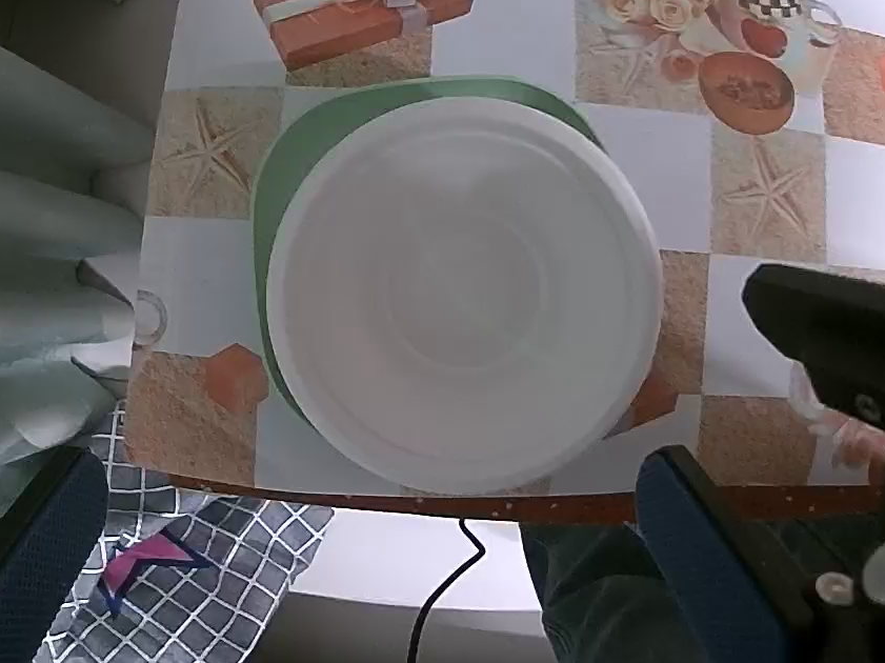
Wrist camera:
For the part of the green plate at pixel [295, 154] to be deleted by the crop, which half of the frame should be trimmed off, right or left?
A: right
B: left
B
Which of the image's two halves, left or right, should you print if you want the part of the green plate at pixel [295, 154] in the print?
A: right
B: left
B
